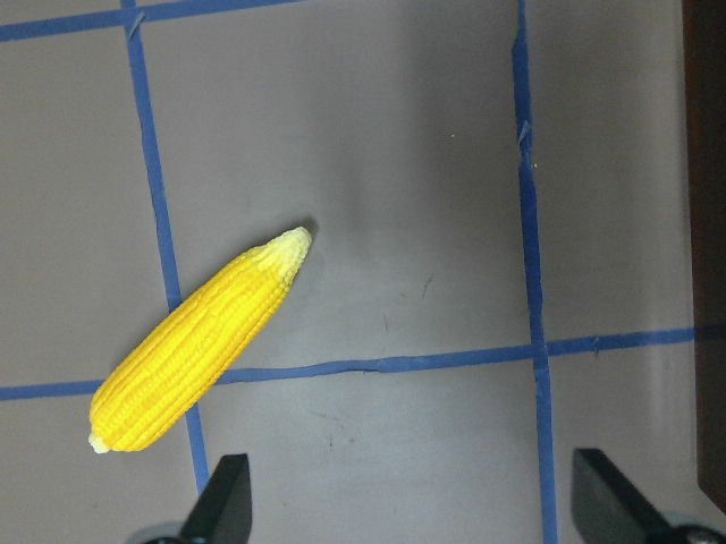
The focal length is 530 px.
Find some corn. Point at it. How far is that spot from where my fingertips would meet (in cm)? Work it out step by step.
Where the fingertips would meet: at (406, 462), depth ≈ 16.0 cm
Corn: at (195, 345), depth ≈ 31.9 cm
Forward = object depth - fingertip depth = 31.9 - 16.0 = 15.9 cm
Right of the fingertips ≈ -11.6 cm
Down from the fingertips ≈ -1.4 cm
Straight-line distance = √(forward² + right² + down²) = √(15.9² + (-11.6)² + (-1.4)²) = 19.7 cm
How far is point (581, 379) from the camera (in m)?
0.356
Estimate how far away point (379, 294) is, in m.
0.354
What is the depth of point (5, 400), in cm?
38.0
